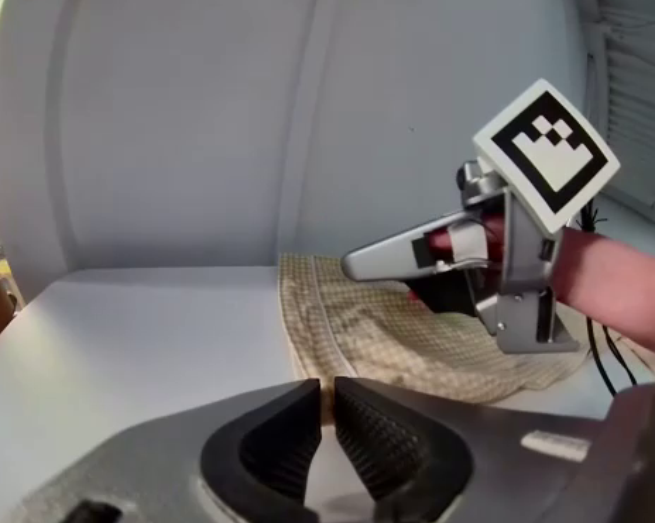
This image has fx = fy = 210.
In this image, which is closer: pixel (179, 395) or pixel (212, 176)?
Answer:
Pixel (179, 395)
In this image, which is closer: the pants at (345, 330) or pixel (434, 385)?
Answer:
Pixel (434, 385)
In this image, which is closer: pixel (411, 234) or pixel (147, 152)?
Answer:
Pixel (411, 234)
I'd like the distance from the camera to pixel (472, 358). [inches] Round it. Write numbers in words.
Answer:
Six inches
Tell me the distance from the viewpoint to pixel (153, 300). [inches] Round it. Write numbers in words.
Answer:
Six inches
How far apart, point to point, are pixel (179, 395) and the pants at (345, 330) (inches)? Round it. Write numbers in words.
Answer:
Five inches
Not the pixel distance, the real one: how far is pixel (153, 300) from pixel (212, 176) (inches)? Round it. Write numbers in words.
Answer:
Six inches
